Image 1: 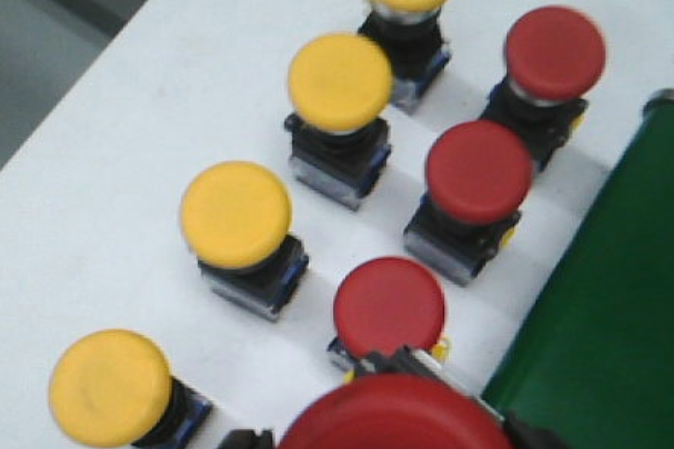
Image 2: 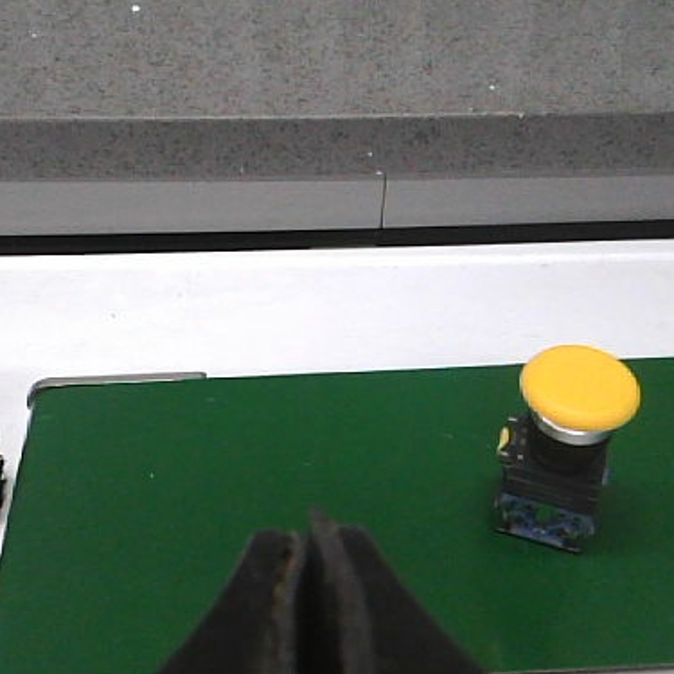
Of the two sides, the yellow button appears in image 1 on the left.
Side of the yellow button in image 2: right.
